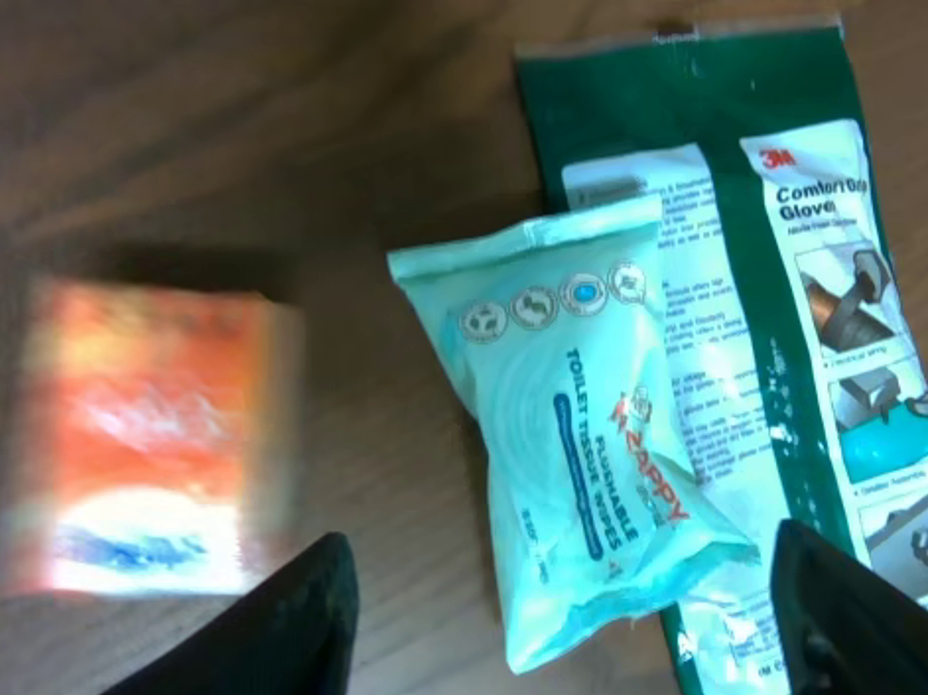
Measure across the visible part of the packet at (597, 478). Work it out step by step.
Actual size ≈ 12.5 cm
Edge pixels: (522, 224), (638, 615)
Size in pixels = √((638 − 522)² + (615 − 224)²) = 408 px
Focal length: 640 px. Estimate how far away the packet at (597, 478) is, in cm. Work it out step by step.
Distance from the camera = focal length × actual size / size in pixels = 640 × 12.5 / 408 = 19.6 cm
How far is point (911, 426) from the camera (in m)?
0.231
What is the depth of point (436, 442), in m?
0.203
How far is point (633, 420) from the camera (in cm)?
19.0
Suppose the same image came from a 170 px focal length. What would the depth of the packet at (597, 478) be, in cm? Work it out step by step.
Distance from the camera = focal length × actual size / size in pixels = 170 × 12.5 / 408 = 5.2 cm
